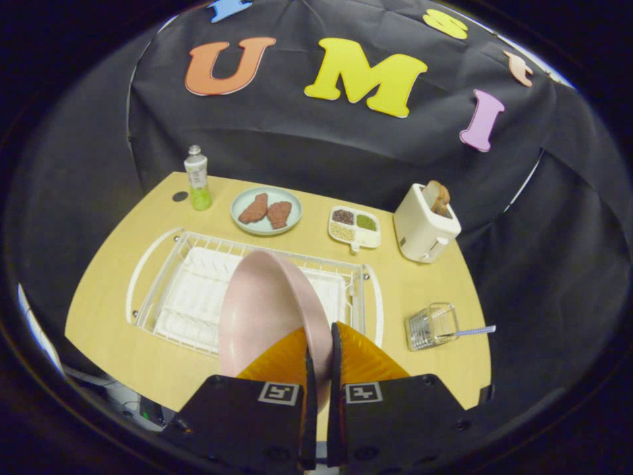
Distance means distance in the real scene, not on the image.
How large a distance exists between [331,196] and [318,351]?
2.592ft

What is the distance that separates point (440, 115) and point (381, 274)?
0.668 m

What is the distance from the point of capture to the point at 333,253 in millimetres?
563

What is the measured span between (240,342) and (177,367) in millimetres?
238

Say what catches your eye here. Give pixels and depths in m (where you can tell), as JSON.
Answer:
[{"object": "cream toaster", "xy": [426, 223], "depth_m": 0.496}, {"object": "divided snack tray", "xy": [355, 227], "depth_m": 0.636}, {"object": "white wire dish rack", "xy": [193, 297]}, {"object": "pink plate", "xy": [262, 310]}, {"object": "spoon", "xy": [474, 331], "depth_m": 0.279}, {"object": "small wire basket", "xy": [431, 326]}]

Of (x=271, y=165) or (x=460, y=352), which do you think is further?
(x=271, y=165)

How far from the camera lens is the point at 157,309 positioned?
32.3 cm

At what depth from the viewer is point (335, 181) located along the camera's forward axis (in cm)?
78.9

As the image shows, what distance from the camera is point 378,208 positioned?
2.819 ft

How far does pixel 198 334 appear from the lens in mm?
311

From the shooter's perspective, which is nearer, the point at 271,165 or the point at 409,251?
the point at 409,251

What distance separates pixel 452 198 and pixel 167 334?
1.094 meters

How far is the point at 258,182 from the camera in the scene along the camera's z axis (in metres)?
0.809

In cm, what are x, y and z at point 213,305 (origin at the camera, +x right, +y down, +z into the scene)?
(-20.6, 15.3, 36.6)

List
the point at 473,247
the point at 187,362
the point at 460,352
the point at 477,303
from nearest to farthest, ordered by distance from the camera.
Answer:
the point at 187,362, the point at 460,352, the point at 477,303, the point at 473,247

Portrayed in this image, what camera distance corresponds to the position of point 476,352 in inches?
14.54

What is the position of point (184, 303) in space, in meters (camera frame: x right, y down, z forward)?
(-0.270, 0.152, 0.352)

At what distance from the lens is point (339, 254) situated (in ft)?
1.845
